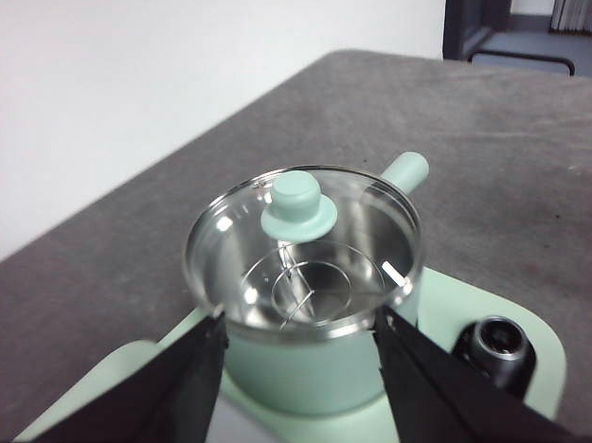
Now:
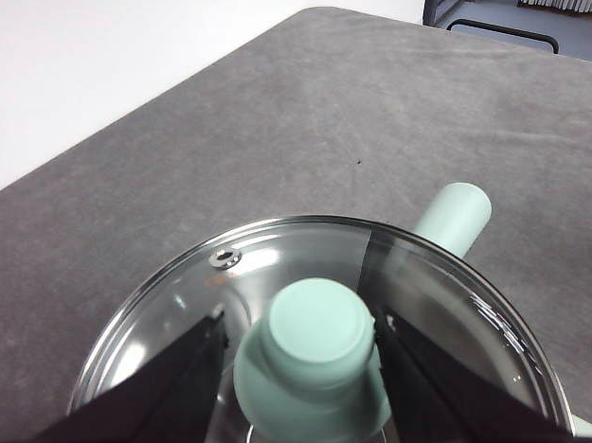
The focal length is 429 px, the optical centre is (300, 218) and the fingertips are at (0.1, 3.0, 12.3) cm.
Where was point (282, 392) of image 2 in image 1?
[282, 221]
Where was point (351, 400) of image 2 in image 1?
[314, 221]
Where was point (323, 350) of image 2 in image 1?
[295, 190]
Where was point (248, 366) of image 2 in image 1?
[267, 216]
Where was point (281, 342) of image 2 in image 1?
[278, 189]
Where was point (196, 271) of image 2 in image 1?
[246, 190]
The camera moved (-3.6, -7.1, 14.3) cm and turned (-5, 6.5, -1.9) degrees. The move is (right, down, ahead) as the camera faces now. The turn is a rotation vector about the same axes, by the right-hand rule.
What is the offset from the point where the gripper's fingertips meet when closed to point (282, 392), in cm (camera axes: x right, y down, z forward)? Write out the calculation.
In image 1: (282, 221)
Lens distortion: small
Corrected for the turn = (282, 221) rotated by (5, -6.5, 1.9) degrees = (233, 182)
Disparity in y = 182 - 392 = -210 px
Pixels from centre = 182 - 218 = -36 px
Depth = (focal length * move down - pixels from centre * move ahead) / disparity = (429 * (-7.1) - (-36) * 14.3) / (-210) = (-3045.9 - (-514.8)) / (-210) = -2531.1 / (-210) = 12.1 cm
Right of the camera = (x - centre x) * depth / focal length = (282 - 300) * 12.1 / 429 = -0.5 cm
Down from the camera = (y - centre y) * depth / focal length = (392 - 218) * 12.1 / 429 = 4.9 cm
From the fingertips = (right, down, depth) - fingertips = (-0.5, 4.9, 12.1) - (0.1, 3.0, 12.3) = (-0.6, 1.9, -0.2) cm
Between the fingers? maybe
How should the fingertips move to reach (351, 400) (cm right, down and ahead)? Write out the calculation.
In image 1: (314, 221)
Lens distortion: small
Corrected for the turn = (314, 221) rotated by (5, -6.5, 1.9) degrees = (266, 183)
Disparity in y = 183 - 400 = -217 px
Pixels from centre = 183 - 218 = -35 px
Depth = (focal length * move down - pixels from centre * move ahead) / disparity = (429 * (-7.1) - (-35) * 14.3) / (-217) = (-3045.9 - (-500.5)) / (-217) = -2545.4 / (-217) = 11.7 cm
Right of the camera = (x - centre x) * depth / focal length = (351 - 300) * 11.7 / 429 = 1.4 cm
Down from the camera = (y - centre y) * depth / focal length = (400 - 218) * 11.7 / 429 = 5.0 cm
From the fingertips = (right, down, depth) - fingertips = (1.4, 5.0, 11.7) - (0.1, 3.0, 12.3) = (1.3, 2.0, -0.6) cm
Between the fingers? maybe
